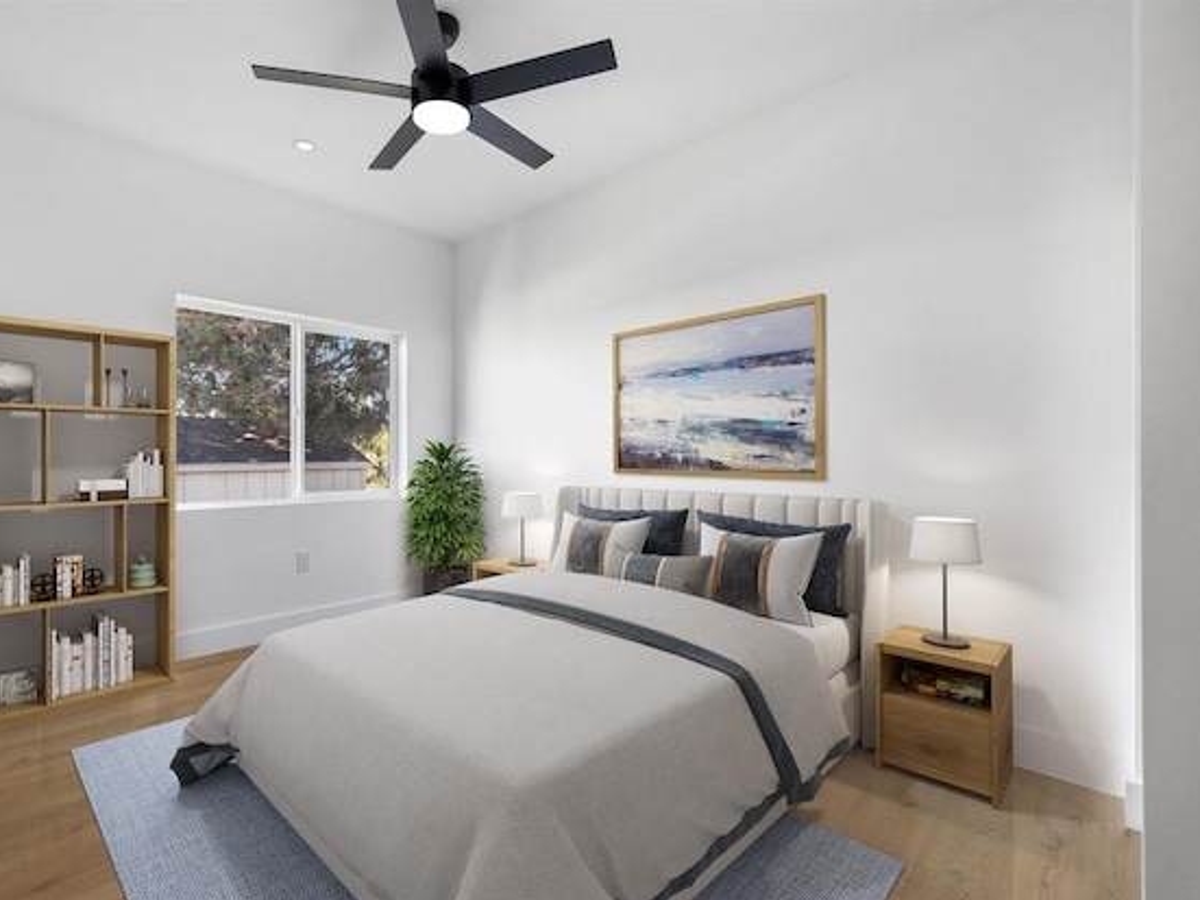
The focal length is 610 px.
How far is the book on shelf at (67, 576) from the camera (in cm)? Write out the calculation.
Edges: (68, 553), (69, 598)
True size ≈ 22.7 cm
Size in pixels = sqrt((69 - 68)^2 + (598 - 553)^2) = 45 px
Depth = focal length * true size / size in pixels = 610 * 22.7 / 45 = 307.7 cm
